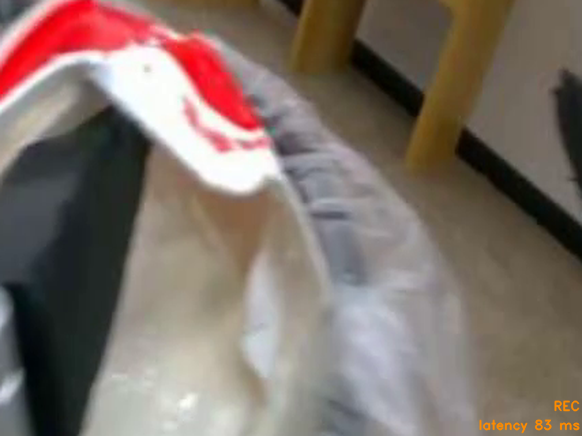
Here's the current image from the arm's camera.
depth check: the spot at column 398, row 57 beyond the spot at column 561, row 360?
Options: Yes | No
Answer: Yes
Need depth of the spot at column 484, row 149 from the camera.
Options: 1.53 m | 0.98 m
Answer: 1.53 m
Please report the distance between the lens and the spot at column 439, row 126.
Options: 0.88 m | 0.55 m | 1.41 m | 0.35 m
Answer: 1.41 m
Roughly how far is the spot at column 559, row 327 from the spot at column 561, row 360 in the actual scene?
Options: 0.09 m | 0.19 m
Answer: 0.09 m
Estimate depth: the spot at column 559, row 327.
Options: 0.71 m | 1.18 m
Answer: 1.18 m
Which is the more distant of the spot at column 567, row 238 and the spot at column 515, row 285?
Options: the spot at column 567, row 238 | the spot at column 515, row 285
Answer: the spot at column 567, row 238
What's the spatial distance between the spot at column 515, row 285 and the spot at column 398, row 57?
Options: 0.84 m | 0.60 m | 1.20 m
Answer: 0.60 m
